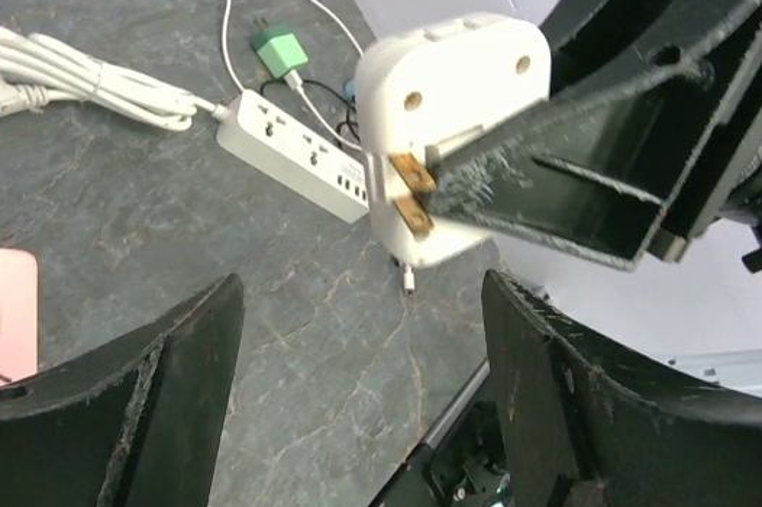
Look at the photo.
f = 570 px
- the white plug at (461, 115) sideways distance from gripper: 1.0 inches right
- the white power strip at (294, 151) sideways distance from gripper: 2.4 inches left
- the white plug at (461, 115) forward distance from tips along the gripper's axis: 1.3 inches
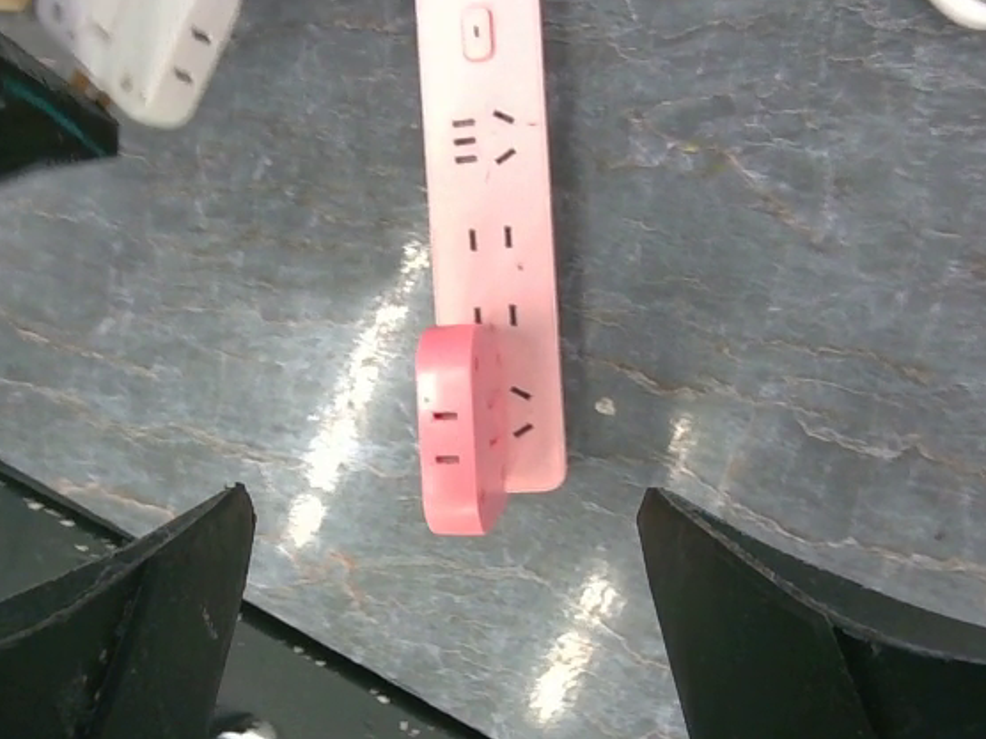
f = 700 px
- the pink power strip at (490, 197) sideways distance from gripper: 0.6 inches right
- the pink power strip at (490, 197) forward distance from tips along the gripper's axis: 5.4 inches
